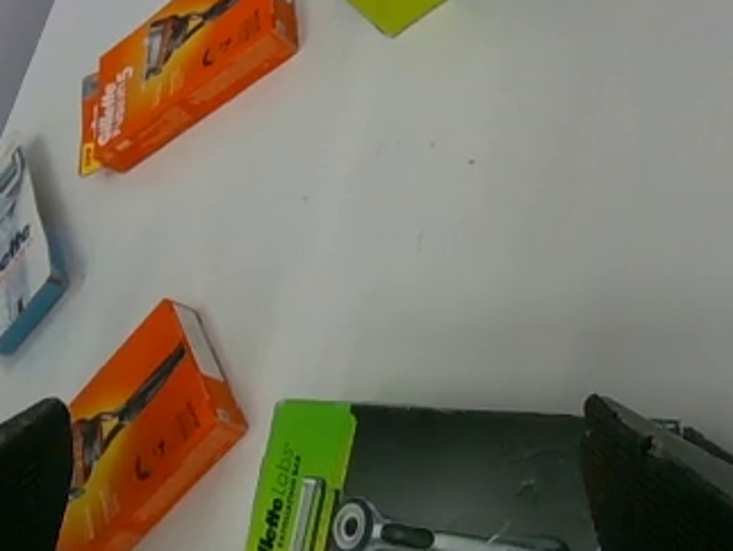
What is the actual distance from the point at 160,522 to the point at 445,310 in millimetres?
205

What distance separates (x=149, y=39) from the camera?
2.106ft

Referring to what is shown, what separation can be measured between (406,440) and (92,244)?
377 millimetres

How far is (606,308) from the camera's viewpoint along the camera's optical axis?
0.365 metres

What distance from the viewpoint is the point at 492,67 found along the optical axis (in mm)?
453

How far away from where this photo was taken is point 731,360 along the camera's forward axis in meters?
0.327

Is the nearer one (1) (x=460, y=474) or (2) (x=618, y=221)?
(1) (x=460, y=474)

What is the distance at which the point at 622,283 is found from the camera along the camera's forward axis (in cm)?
36.5

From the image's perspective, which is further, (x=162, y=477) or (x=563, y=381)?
(x=162, y=477)

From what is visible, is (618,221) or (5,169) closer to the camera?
(618,221)

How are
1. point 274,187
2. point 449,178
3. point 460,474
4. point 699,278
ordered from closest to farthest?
point 460,474, point 699,278, point 449,178, point 274,187

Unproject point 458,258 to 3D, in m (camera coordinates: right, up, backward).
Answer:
(0.043, 0.008, -0.422)

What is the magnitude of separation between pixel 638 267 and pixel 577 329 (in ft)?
0.114

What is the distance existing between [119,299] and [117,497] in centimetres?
15.3

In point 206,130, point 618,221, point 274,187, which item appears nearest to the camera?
point 618,221

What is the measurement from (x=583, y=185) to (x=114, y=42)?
473mm

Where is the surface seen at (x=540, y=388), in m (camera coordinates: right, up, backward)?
(0.072, -0.047, -0.371)

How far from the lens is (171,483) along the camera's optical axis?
1.531 ft

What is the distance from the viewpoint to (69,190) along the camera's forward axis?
0.685 meters

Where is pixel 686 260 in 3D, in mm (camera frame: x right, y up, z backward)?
(125, 6, -351)

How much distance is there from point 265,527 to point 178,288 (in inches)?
8.75

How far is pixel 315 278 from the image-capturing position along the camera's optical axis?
478mm

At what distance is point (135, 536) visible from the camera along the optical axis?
19.10 inches
